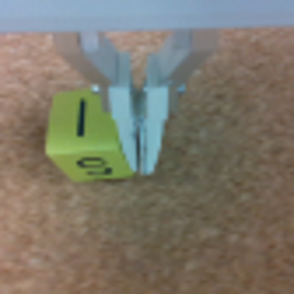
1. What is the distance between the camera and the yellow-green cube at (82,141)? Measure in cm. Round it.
approximately 18 cm
